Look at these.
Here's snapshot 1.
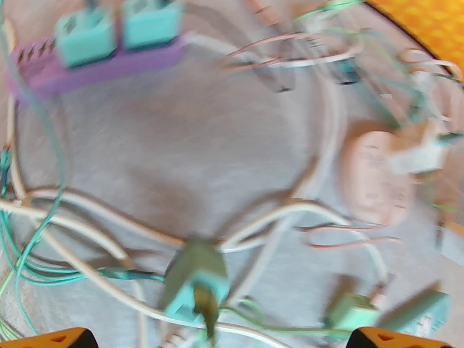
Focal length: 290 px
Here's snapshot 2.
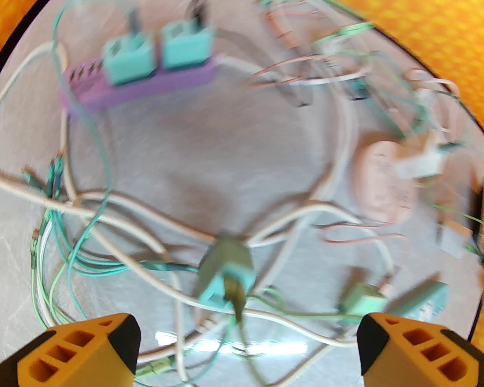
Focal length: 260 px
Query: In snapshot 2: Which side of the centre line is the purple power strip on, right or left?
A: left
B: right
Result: A
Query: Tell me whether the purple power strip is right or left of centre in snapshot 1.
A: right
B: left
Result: B
